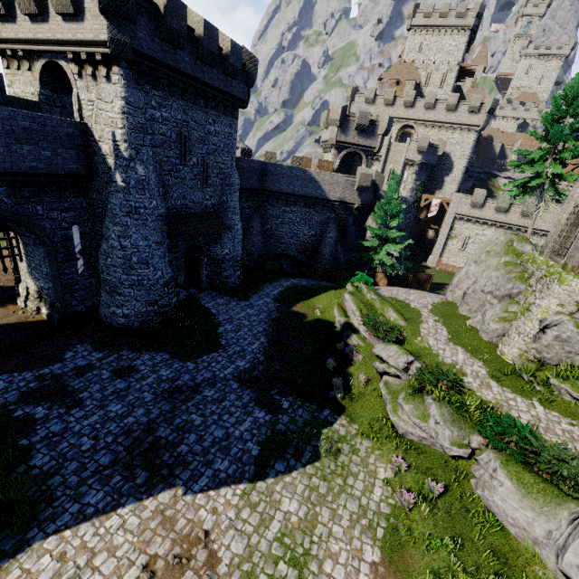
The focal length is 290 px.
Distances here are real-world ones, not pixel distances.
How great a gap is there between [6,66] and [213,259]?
15870mm

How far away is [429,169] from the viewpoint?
44469 millimetres

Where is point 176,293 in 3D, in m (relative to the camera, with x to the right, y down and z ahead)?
(-8.23, 0.30, 21.14)

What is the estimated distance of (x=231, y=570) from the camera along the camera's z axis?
787 centimetres

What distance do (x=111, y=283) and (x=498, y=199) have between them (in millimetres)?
45117

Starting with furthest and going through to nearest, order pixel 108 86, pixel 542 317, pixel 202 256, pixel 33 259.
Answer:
pixel 202 256 → pixel 33 259 → pixel 542 317 → pixel 108 86

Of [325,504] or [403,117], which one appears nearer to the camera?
[325,504]

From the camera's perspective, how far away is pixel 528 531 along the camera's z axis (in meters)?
8.68

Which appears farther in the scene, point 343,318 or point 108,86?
point 343,318

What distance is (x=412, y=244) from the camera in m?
50.0

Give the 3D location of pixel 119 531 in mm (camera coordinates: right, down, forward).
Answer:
(-4866, 6942, 8305)

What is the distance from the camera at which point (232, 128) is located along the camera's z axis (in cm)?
2166

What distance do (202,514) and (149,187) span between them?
50.3ft

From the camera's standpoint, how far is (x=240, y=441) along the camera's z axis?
37.5ft

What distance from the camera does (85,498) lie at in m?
9.01

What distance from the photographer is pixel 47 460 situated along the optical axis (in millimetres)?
10094

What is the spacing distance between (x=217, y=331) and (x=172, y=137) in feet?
39.6

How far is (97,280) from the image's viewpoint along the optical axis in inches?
746

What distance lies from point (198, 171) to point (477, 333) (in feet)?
70.2

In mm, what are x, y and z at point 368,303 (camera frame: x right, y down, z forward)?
(5635, 998, 20609)

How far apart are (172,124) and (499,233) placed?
25.8 metres

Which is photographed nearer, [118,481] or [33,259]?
[118,481]

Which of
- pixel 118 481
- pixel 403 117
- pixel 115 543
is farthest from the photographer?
pixel 403 117
